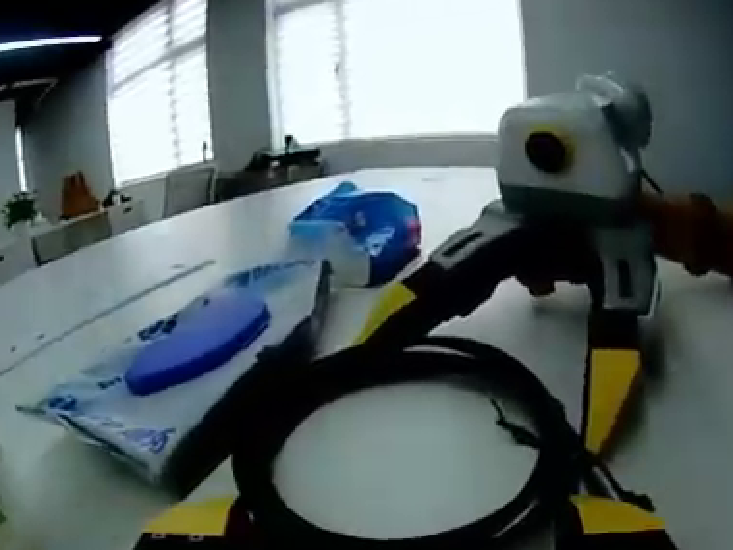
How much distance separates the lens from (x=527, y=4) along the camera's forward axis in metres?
1.733

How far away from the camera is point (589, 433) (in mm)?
123

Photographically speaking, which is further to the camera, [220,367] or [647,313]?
[220,367]

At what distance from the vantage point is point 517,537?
102mm

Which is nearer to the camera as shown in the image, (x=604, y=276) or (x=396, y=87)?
(x=604, y=276)

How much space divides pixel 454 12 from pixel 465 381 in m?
2.444

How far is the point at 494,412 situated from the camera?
16.8cm

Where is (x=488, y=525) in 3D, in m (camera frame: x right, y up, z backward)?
(0.035, -0.074, -0.101)

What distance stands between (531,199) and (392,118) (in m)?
2.399

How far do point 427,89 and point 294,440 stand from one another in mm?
2407

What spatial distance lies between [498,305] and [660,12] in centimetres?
224.9

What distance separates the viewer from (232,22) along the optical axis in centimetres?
270.5

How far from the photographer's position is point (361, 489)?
0.454 ft

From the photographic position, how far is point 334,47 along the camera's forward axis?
2437mm

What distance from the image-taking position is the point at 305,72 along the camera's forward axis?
261.0 centimetres

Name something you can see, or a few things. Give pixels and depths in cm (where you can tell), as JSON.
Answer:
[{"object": "small blue packet", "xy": [361, 228], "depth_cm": 34.9}, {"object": "coiled black cable", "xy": [390, 469]}]

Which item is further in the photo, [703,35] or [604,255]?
[703,35]

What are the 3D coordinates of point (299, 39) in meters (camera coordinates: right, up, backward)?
(-0.518, 1.679, -2.549)
